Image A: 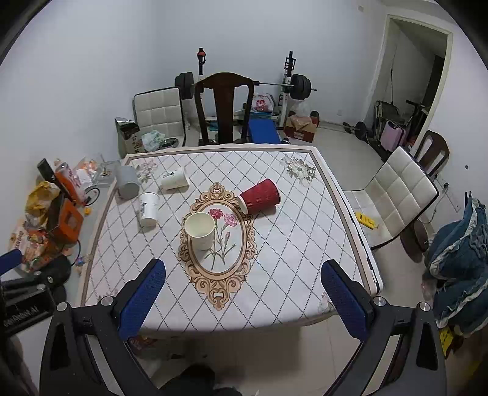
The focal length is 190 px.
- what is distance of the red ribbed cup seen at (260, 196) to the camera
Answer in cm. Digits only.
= 55.5
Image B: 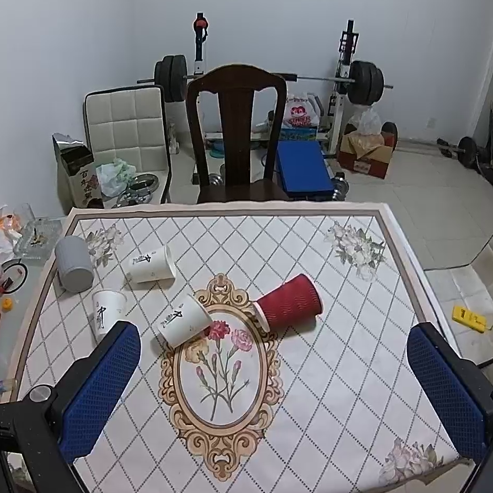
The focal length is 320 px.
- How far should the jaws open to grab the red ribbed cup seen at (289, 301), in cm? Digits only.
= 10.7
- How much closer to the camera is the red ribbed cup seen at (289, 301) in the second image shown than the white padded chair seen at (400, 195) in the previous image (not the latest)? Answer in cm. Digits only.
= 24.3
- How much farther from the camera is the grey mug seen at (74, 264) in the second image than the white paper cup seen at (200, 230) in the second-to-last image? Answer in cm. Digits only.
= 15.1
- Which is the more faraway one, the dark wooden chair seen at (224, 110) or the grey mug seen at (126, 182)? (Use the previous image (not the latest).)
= dark wooden chair
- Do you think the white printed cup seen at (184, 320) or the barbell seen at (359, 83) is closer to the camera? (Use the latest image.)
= white printed cup
